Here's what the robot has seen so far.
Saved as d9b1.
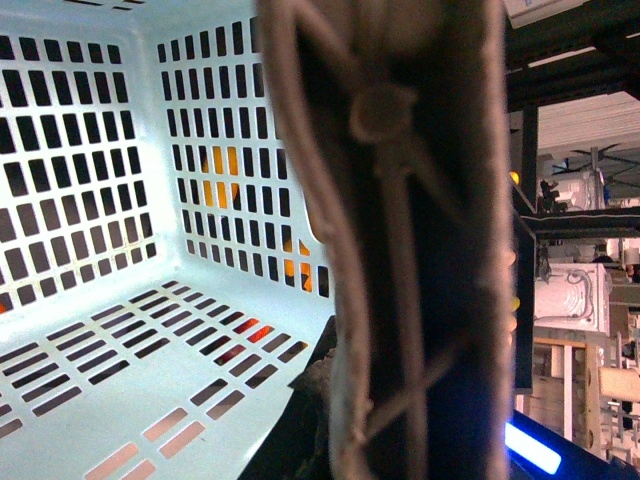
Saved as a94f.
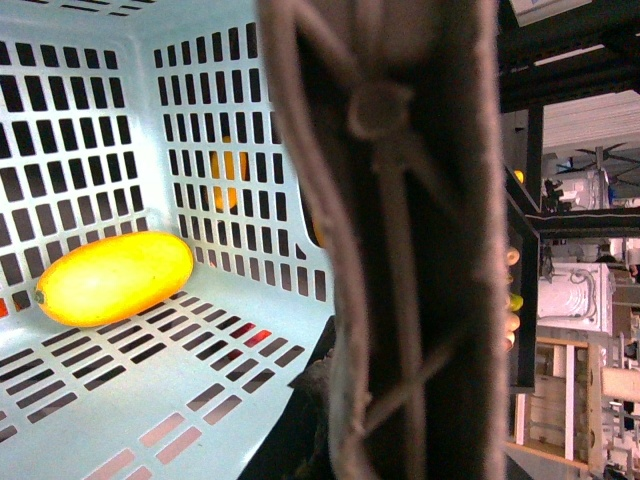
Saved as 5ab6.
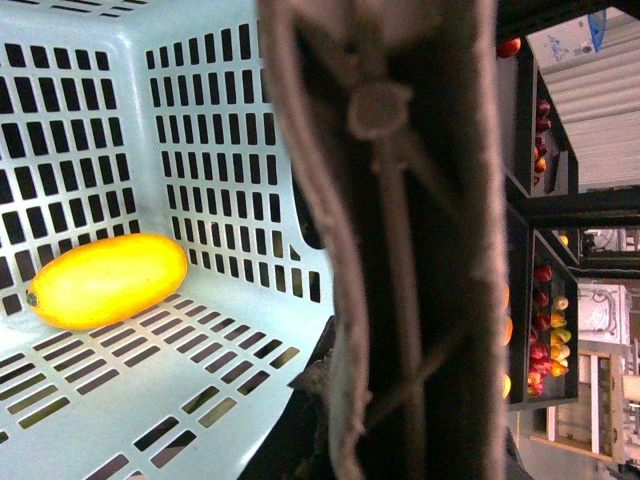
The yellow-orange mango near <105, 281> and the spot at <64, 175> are 0.082 m apart.
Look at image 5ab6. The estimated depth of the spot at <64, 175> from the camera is 0.278 m.
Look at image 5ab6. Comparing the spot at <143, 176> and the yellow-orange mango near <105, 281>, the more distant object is the spot at <143, 176>.
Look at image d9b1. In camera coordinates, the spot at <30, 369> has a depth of 0.258 m.
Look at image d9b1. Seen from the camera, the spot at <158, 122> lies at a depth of 0.299 m.
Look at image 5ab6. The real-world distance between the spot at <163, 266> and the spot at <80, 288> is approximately 0.058 m.
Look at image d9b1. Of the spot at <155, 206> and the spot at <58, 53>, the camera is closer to the spot at <58, 53>.
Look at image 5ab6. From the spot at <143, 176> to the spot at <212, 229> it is 0.070 m.
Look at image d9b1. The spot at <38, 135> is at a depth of 0.261 m.
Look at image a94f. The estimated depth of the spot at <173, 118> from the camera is 0.308 m.
